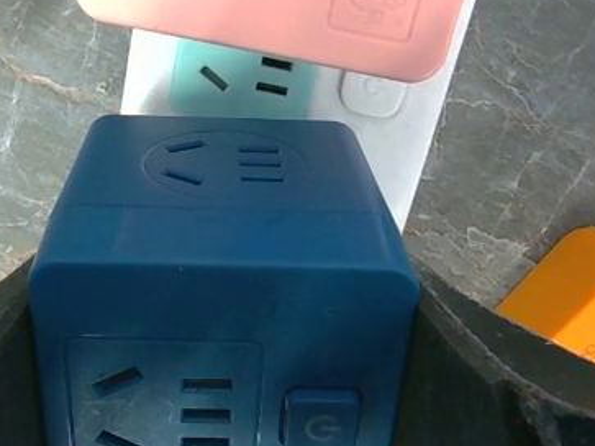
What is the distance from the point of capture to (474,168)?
0.704 ft

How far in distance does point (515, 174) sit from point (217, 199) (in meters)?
0.12

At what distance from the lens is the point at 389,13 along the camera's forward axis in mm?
108

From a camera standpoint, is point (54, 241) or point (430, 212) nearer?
point (54, 241)

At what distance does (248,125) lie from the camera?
0.478 feet

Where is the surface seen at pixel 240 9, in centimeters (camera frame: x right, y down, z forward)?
(-0.9, -3.3, 10.6)

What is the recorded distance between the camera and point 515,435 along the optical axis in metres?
0.08

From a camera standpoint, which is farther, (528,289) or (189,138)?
(528,289)

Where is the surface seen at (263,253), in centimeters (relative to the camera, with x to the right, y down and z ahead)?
(-0.5, 0.4, 10.7)

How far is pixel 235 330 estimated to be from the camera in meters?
0.11

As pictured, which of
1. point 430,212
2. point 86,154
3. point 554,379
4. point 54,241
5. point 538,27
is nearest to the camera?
point 554,379

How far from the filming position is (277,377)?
0.373 ft

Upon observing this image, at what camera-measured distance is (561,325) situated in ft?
0.68

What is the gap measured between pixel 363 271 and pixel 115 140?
0.06 m

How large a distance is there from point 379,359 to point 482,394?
0.098 feet

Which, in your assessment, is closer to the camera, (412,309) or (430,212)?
(412,309)

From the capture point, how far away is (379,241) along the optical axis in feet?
0.37

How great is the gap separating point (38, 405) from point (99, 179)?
39 millimetres

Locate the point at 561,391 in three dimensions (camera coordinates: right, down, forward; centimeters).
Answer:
(2.7, 1.7, 7.8)

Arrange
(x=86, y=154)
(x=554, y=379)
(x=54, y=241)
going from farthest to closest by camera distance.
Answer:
(x=86, y=154) → (x=54, y=241) → (x=554, y=379)

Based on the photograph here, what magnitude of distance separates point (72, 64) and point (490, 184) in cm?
12.8

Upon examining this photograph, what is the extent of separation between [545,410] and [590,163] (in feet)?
0.53

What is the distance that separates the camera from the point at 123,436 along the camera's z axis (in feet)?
0.38
